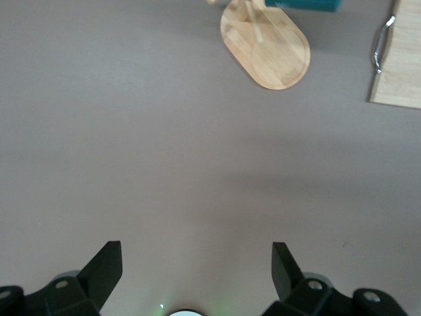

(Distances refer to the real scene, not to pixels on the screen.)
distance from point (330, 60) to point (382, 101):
150mm
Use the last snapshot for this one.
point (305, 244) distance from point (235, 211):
205mm
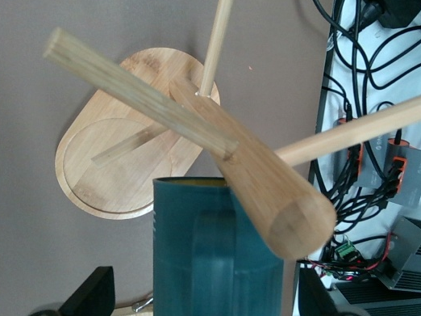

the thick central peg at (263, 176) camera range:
109mm
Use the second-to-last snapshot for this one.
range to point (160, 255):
665mm
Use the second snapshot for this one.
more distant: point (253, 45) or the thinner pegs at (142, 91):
point (253, 45)
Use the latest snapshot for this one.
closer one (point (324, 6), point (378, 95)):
point (324, 6)
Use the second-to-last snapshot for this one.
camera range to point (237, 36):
540mm
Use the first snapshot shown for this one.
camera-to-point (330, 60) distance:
559mm
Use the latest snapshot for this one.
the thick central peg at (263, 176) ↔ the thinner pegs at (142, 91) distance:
50mm
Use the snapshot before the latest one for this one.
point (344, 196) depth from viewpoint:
628mm
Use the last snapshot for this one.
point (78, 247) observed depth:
404mm
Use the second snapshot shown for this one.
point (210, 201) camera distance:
145mm
